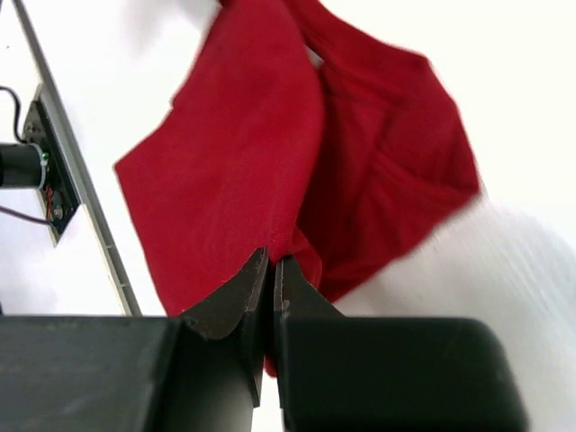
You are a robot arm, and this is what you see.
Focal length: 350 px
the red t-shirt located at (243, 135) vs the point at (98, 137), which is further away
The point at (98, 137) is more distant.
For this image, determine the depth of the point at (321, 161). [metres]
It's roughly 0.220 metres from the lens.
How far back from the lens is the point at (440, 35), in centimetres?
18.3 centimetres from the camera.
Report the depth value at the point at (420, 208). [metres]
Roughly 0.193 metres from the viewpoint.
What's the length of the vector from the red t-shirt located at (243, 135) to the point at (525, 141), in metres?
My estimate is 0.173 metres.
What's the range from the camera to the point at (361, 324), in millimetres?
The depth is 34 millimetres.
